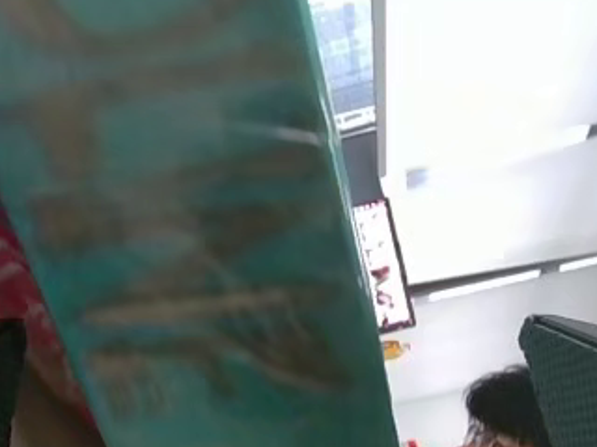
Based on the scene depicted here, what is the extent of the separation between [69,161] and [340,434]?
47mm

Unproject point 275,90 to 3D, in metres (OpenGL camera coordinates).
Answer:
(-0.003, 0.013, -0.075)

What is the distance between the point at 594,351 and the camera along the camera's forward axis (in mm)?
88

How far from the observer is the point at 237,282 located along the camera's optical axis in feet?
0.269

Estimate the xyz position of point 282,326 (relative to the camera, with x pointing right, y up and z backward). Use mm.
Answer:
(-2, -12, -85)

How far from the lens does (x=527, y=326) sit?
10.3cm

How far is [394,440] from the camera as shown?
93 mm

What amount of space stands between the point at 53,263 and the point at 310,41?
0.037m

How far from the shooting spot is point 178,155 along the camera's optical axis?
7.6 centimetres

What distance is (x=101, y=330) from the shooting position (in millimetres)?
84

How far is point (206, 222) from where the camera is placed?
0.079 meters

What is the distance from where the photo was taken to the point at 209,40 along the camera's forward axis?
2.87 inches

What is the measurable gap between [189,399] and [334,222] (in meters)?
0.028

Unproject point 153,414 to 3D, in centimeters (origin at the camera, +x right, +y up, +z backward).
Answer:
(-1.8, -2.4, -8.9)

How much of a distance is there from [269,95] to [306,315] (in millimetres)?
25

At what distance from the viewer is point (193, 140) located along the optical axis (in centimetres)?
7.6
